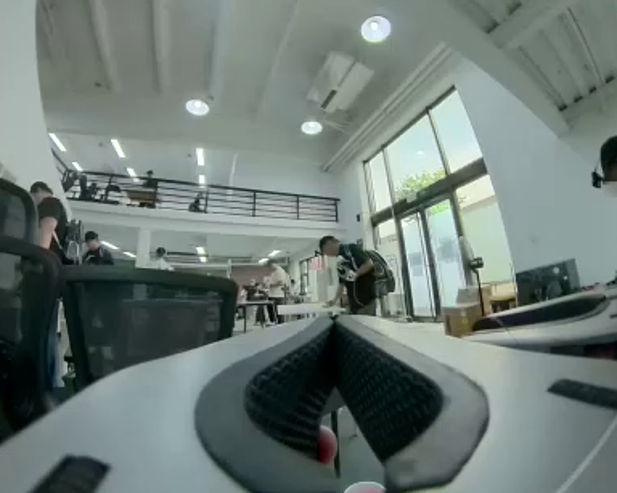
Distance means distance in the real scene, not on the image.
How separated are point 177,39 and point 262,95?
6.209ft

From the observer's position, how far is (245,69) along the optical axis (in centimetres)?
355.3

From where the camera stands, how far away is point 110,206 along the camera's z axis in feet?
13.407

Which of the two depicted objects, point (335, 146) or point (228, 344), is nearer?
point (228, 344)

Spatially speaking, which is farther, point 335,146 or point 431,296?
point 335,146

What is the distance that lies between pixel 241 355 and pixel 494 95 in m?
4.665

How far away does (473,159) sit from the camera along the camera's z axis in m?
3.505

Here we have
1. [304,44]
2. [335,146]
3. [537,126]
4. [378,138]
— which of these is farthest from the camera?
[335,146]

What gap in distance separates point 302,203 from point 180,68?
3.940 meters

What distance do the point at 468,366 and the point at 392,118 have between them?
5314 mm

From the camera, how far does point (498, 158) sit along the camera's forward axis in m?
2.875

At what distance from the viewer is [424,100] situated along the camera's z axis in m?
3.759

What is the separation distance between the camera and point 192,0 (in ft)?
7.208

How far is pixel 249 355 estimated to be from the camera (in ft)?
0.265

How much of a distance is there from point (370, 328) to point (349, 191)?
6.220 metres

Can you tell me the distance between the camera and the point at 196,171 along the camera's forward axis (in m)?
4.957

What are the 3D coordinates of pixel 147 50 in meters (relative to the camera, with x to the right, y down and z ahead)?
(-2.841, -3.149, 2.868)

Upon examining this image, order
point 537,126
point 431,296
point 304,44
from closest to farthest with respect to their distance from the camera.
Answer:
point 537,126 < point 304,44 < point 431,296

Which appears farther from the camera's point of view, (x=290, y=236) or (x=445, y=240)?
(x=290, y=236)

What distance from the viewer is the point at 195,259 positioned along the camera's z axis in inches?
203.23

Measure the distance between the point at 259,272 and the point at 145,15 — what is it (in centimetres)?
538.6

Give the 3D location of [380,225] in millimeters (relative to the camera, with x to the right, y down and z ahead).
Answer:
(1711, -475, 5651)

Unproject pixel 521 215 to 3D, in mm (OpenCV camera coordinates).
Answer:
(2928, -304, 2647)
